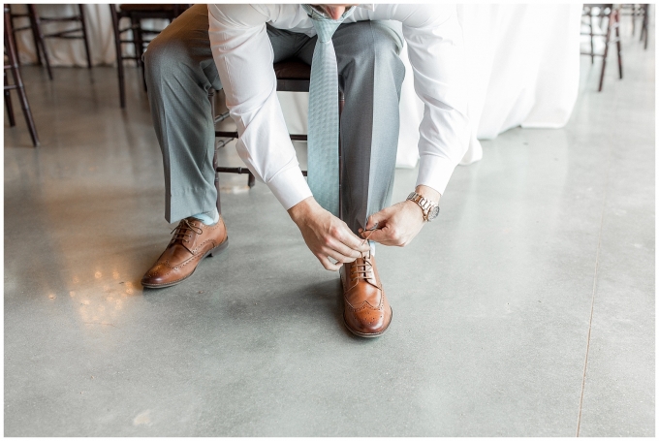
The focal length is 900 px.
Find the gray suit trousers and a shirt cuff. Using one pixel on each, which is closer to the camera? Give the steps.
Gray suit trousers: pixel (196, 127), depth ≈ 263.9 cm
Shirt cuff: pixel (290, 187), depth ≈ 234.1 cm
Depths: 234.1 < 263.9
Closer to the camera: shirt cuff
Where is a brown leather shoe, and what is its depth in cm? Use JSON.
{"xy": [186, 252], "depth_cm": 273.2}
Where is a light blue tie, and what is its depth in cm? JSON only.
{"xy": [324, 113], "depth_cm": 245.8}
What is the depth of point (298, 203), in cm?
235.3
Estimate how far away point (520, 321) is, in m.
2.541
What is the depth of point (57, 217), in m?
3.155
